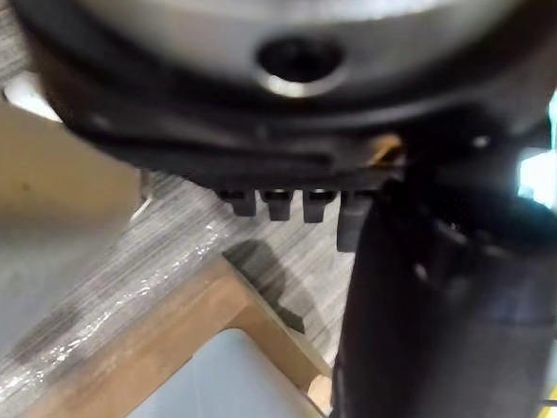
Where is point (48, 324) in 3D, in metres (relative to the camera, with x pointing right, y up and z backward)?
(-0.445, -0.226, -0.569)

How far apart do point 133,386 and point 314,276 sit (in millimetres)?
488

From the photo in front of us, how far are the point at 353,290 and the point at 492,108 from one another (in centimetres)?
4.1

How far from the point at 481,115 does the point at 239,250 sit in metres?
0.662

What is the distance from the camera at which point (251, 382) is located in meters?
0.355

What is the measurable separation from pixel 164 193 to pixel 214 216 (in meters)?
0.112

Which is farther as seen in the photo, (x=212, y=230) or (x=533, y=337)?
(x=212, y=230)

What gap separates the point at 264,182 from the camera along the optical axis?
0.077 meters

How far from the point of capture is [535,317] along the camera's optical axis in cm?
3.6

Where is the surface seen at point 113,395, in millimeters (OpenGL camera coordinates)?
(-282, -320, -485)

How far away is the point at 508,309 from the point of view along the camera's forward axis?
1.43 inches

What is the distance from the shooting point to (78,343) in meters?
0.599

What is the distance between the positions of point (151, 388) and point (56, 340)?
0.275m

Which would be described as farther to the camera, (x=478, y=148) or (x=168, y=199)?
(x=168, y=199)

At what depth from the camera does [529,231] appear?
0.038 metres

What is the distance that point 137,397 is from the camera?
45.3 centimetres

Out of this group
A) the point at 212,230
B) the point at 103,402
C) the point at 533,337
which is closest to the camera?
the point at 533,337

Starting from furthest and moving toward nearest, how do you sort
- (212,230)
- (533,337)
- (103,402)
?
(212,230), (103,402), (533,337)

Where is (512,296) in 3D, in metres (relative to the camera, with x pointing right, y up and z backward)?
(0.032, -0.012, -0.036)

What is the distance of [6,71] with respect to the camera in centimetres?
43.8

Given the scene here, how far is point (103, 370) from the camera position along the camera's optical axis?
0.533 metres

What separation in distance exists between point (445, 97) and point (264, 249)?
0.679 metres
